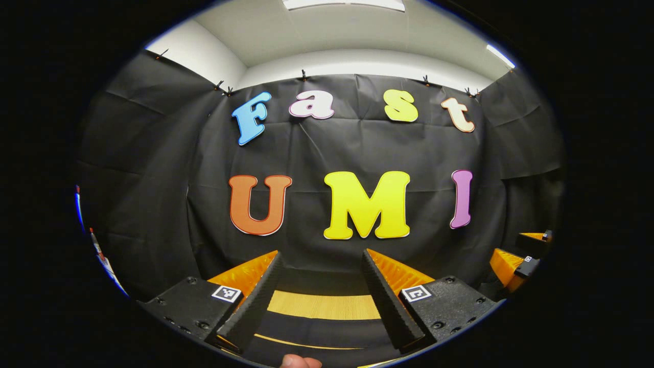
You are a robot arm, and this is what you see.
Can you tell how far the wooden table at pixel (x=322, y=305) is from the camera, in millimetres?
roughly 467 mm
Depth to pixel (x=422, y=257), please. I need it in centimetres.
roughly 58 cm
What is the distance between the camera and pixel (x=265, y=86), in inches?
roughly 34 in
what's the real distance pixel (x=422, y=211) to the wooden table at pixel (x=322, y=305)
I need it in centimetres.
roughly 61 cm
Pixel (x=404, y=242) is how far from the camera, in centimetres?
roughly 62 cm
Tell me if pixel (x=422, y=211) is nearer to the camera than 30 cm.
no
